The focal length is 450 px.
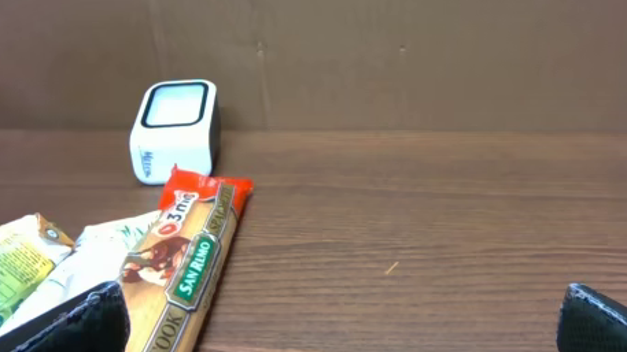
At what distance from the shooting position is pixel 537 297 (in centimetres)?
34.3

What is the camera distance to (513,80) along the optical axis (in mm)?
581

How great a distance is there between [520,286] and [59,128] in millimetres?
701

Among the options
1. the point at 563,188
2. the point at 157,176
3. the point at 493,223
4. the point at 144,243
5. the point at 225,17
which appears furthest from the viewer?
the point at 225,17

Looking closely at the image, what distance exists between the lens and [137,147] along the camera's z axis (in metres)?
0.512

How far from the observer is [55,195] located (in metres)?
0.531

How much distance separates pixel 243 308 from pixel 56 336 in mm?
289

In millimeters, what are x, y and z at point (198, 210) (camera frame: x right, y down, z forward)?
(-102, 30, 406)

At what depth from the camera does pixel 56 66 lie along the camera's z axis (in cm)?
67.3

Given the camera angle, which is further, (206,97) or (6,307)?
(206,97)

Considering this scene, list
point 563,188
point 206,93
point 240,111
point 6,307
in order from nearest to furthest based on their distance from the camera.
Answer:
point 6,307 → point 563,188 → point 206,93 → point 240,111

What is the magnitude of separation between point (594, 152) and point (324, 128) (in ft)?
1.192

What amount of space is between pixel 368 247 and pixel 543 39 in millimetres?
374

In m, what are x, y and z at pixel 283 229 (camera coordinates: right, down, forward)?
(-0.029, 0.052, 0.444)

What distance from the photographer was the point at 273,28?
1.949ft

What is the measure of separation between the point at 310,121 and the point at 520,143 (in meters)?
0.294

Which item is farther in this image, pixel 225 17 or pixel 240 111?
pixel 240 111

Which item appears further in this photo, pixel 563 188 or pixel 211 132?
pixel 211 132

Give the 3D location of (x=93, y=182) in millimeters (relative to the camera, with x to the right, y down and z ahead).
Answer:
(-264, 7, 553)

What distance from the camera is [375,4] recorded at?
560 mm

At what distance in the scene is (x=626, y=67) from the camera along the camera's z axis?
551 millimetres

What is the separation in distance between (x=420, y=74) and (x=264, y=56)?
21.8 cm

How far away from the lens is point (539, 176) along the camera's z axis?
50.4cm
